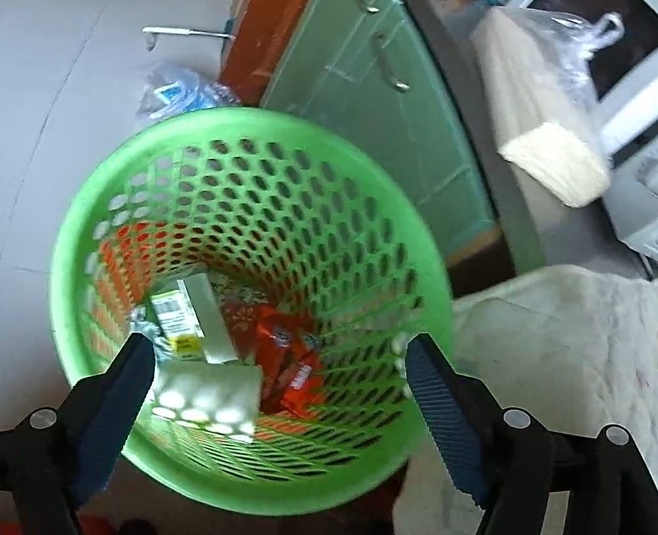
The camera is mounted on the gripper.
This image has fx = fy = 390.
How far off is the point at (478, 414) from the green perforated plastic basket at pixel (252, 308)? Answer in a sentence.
A straight line from the green perforated plastic basket at pixel (252, 308) to the point at (478, 414) would be 32.6 cm long.
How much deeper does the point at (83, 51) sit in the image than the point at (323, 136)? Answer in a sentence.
From the camera, the point at (83, 51) is more distant than the point at (323, 136) by 68.1 cm.
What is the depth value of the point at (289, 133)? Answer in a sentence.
The distance from the camera to the point at (289, 133) is 28.3 cm.
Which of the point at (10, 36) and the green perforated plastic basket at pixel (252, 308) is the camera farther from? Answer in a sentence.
Out of the point at (10, 36) and the green perforated plastic basket at pixel (252, 308), the one further from the camera is the point at (10, 36).
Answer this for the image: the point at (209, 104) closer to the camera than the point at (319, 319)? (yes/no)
no
